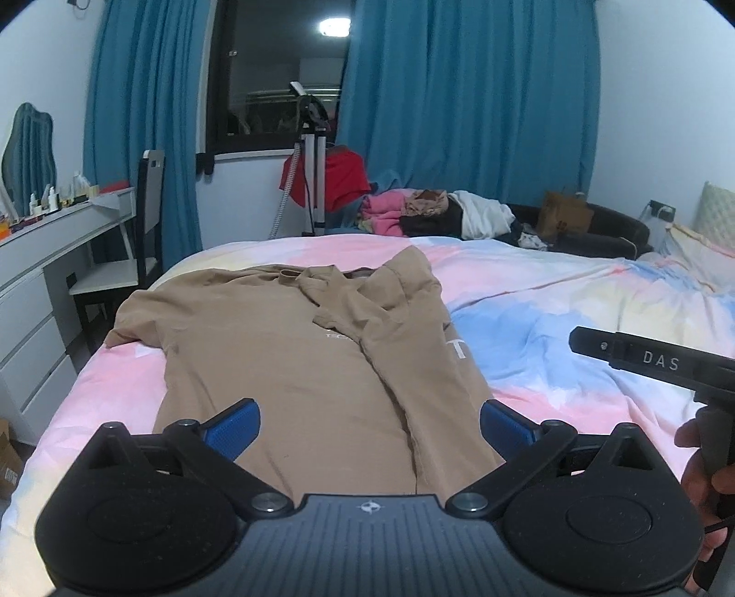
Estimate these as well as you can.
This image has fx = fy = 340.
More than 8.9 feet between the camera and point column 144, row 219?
No
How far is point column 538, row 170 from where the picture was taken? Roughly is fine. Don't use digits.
Six feet
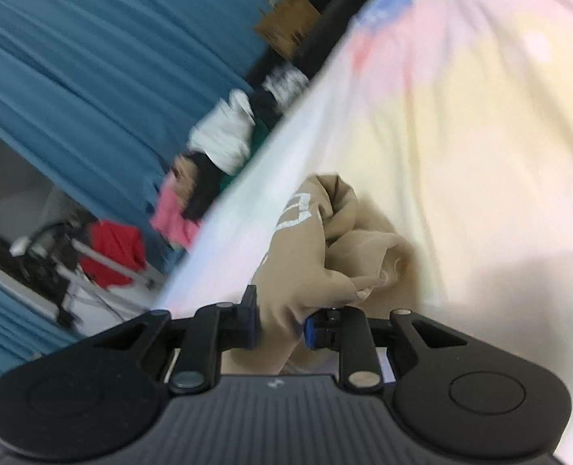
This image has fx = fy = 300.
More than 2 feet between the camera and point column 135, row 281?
Yes
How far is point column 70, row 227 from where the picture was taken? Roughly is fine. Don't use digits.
Three feet
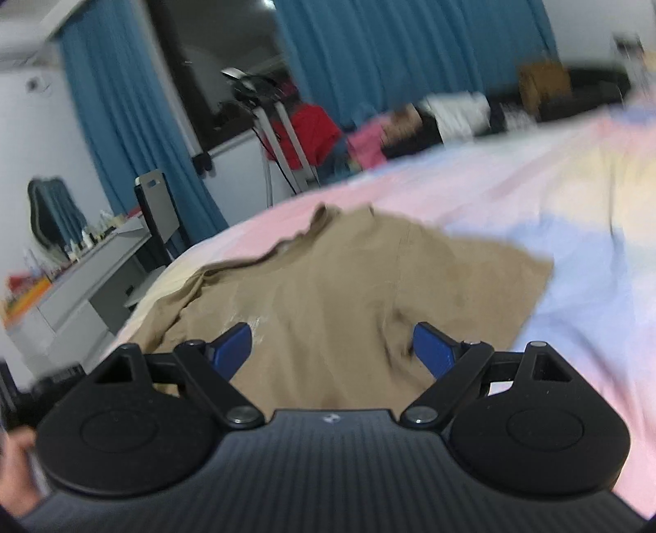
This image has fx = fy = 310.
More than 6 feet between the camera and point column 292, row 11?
No
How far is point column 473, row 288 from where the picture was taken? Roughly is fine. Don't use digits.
One foot
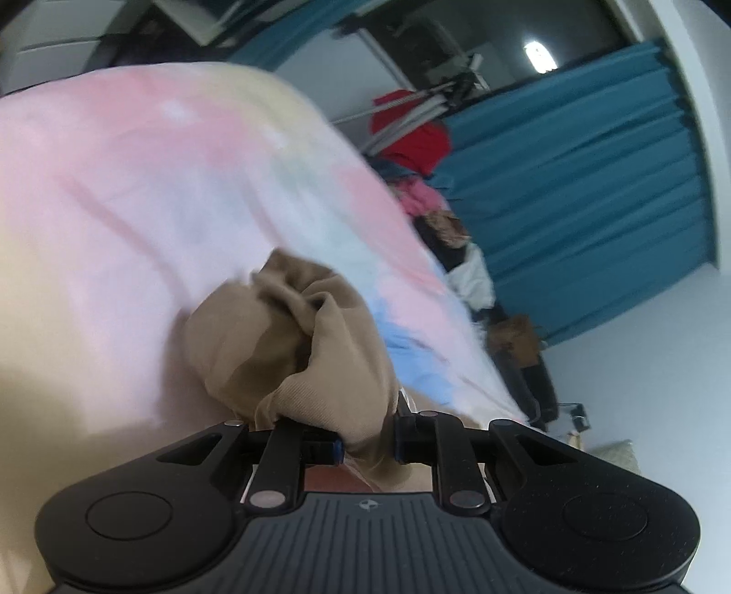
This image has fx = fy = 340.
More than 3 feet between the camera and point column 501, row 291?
Yes
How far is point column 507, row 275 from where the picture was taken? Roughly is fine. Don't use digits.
Six feet
